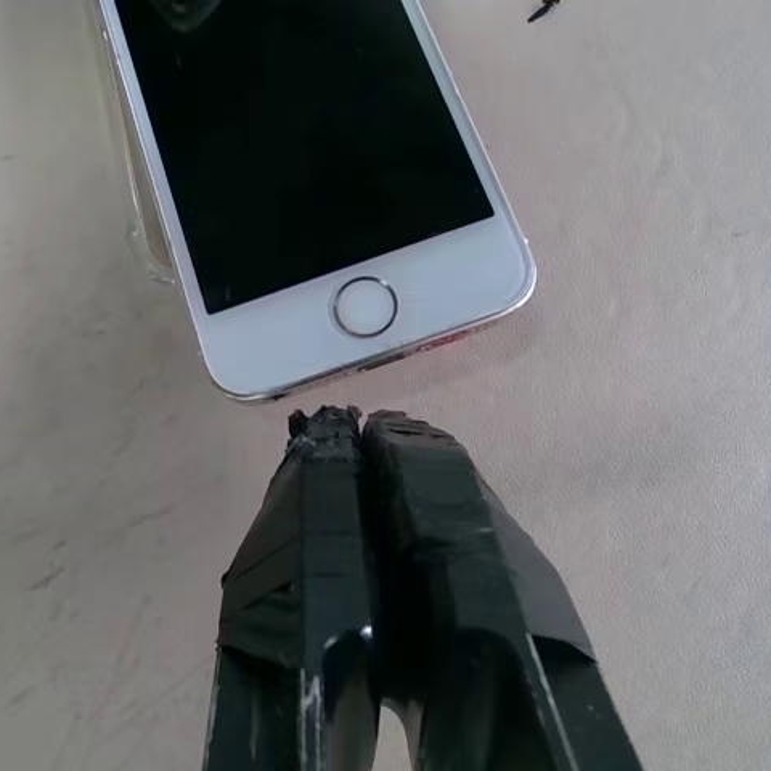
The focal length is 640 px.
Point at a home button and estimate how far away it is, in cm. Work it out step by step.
Location: (367, 301)
Edge pixels: (333, 306), (397, 306)
Span in the image = 397 - 333 = 64 px
Real span: about 1.1 cm
Depth = focal length * real span / span in the image = 640 * 1.1 / 64 = 11.0 cm
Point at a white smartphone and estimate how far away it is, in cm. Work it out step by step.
Location: (338, 220)
Edge pixels: (158, 209), (463, 109)
Span in the image = sqrt((463 - 158)^2 + (209 - 109)^2) = 321 px
Real span: about 6.0 cm
Depth = focal length * real span / span in the image = 640 * 6.0 / 321 = 12.0 cm
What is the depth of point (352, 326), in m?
0.11
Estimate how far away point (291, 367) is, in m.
0.11
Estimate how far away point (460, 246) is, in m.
0.11
